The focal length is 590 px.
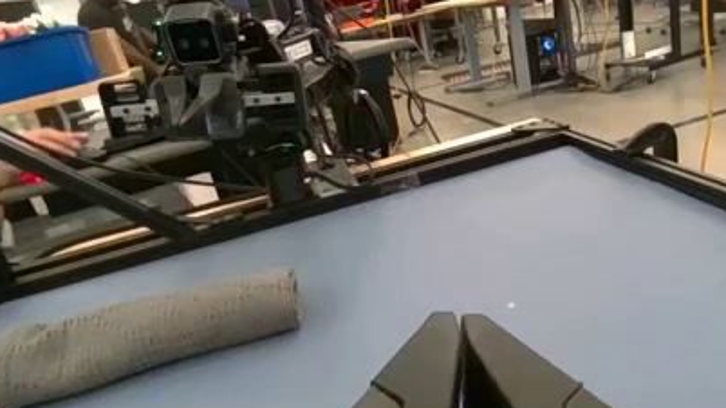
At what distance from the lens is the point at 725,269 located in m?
0.408

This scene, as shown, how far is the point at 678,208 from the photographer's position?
524 millimetres

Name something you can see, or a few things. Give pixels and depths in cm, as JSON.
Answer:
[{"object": "whole roll", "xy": [134, 331], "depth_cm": 43.3}]

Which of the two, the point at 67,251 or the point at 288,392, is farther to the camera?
the point at 67,251

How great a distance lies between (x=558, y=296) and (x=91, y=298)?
1.599 ft

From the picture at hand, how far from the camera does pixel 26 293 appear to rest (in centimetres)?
68.6

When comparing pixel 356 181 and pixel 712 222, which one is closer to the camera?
pixel 712 222

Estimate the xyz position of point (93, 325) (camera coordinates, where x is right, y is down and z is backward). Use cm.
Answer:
(-19.9, 9.0, -43.8)

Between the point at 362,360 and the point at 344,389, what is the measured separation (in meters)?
0.032

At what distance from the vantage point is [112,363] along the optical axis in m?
0.431

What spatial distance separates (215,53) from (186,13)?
42 millimetres

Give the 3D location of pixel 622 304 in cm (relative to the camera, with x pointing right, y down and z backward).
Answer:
(18.2, 7.0, -39.7)

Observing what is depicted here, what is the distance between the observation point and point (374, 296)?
49.9cm

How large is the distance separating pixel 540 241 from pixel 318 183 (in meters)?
0.319

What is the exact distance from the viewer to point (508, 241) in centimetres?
54.6

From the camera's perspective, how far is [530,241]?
53.5 cm

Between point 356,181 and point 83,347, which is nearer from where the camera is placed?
point 83,347

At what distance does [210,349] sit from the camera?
451 mm
